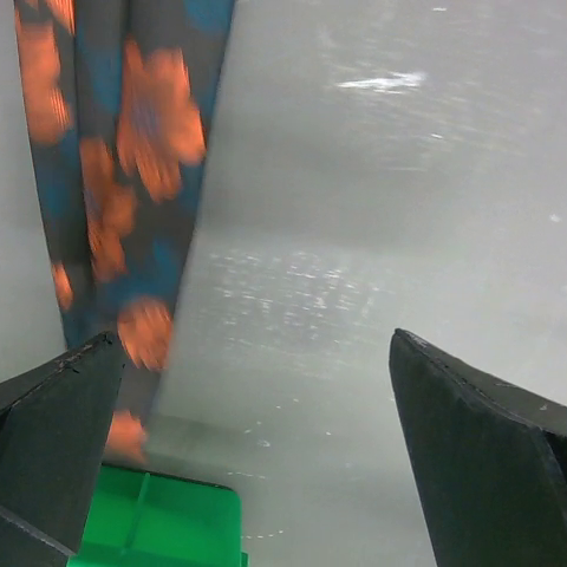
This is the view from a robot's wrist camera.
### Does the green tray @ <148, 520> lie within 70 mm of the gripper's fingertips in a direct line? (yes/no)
No.

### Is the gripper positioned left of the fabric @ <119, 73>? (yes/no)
No.

